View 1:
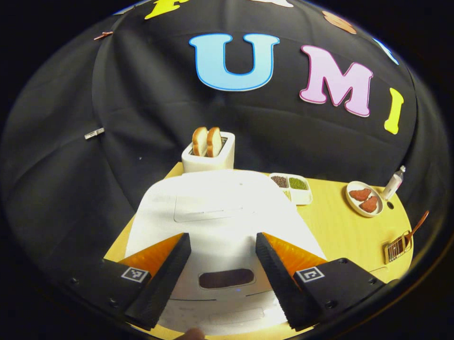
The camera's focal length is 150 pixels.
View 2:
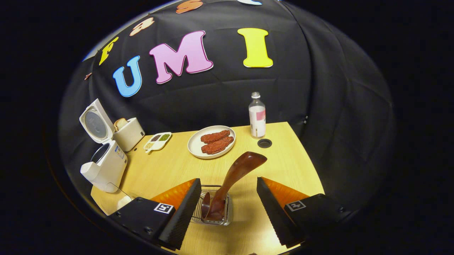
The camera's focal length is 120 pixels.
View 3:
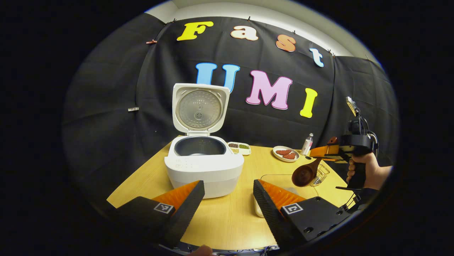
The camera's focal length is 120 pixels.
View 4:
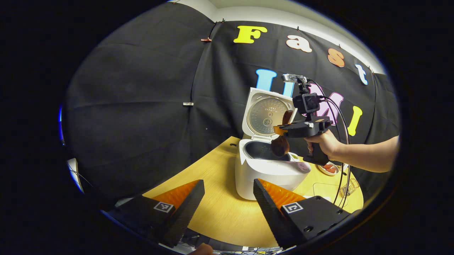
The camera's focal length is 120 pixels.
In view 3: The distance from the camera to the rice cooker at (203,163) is 28.6 centimetres.
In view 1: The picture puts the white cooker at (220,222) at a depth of 19.2 centimetres.
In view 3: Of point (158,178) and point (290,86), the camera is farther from point (290,86).
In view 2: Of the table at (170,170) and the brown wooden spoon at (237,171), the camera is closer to the brown wooden spoon.
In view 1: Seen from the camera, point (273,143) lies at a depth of 56.8 centimetres.
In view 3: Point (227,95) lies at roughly 46.7 centimetres from the camera.
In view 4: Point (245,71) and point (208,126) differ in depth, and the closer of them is point (245,71).
